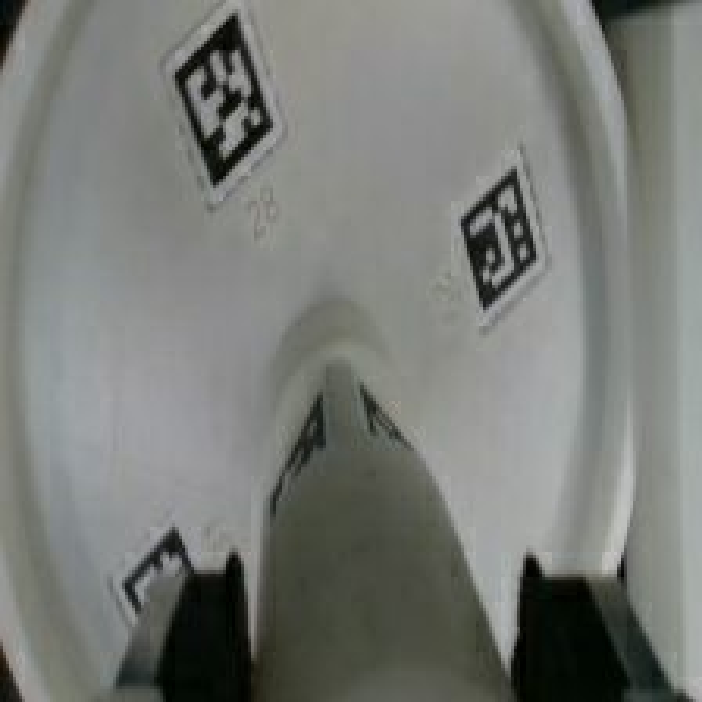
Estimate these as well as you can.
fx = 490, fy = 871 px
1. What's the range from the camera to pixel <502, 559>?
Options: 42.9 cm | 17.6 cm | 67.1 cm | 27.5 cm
17.6 cm
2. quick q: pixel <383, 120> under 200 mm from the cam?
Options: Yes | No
Yes
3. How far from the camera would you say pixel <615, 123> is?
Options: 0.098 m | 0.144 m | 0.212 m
0.144 m
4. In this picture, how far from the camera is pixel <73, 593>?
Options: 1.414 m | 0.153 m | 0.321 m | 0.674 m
0.153 m
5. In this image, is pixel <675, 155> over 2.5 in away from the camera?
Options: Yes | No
Yes
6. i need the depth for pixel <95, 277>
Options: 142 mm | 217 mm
142 mm
